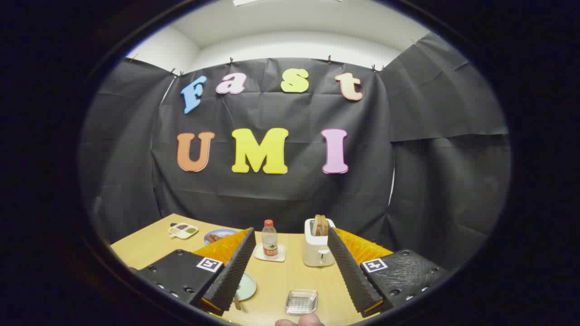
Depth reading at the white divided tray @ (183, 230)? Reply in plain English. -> 53.1 cm, roughly.
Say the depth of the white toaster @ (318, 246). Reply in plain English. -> Maybe 39.9 cm.
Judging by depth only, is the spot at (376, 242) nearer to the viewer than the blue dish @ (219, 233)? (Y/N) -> N
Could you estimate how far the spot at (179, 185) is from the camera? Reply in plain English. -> Estimated at 80.4 cm.
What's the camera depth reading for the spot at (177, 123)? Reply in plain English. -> Close to 80.2 cm.
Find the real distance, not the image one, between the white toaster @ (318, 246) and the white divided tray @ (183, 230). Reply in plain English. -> Around 70.2 cm, point to point.
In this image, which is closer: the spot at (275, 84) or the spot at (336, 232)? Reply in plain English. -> Pretty sure it's the spot at (336, 232).
